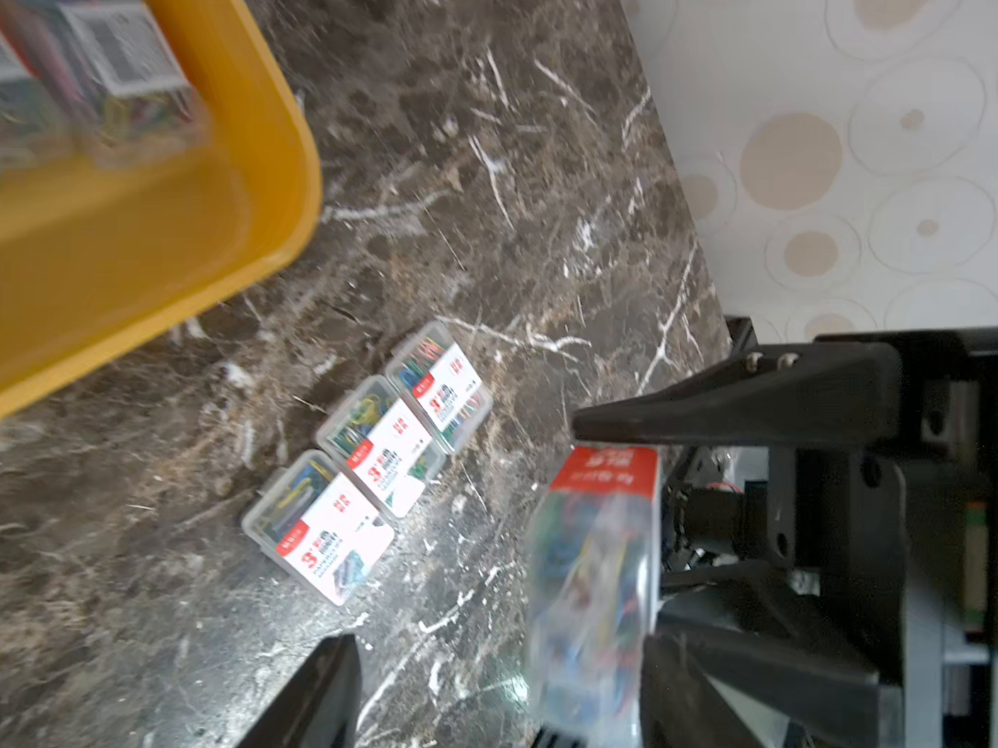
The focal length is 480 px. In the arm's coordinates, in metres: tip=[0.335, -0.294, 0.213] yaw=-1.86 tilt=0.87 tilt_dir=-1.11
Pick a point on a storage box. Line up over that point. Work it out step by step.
Storage box: pixel (78, 260)
Going straight down, the gripper lands at: (251, 527)
Gap right in the image ≈ -0.069 m
Gap up in the image ≈ 0.113 m
Image right, in the arm's axes = (cos(yaw), sin(yaw)) = (cos(-1.86), sin(-1.86)) = (-0.285, -0.958)
Image up, in the arm's axes = (-sin(yaw), cos(yaw)) = (0.958, -0.285)
Move = gap right × image right + gap up × image up = -0.069 × (-0.285, -0.958) + 0.113 × (0.958, -0.285) = (0.128, 0.034) m
New position = tip + move = (0.335, -0.294) + (0.128, 0.034) = (0.463, -0.260) m
Distance to move = √(0.128² + 0.034²) = 0.132 m
Lined up already (within 0.02 m)? 0.132 ≥ 0.02, so no
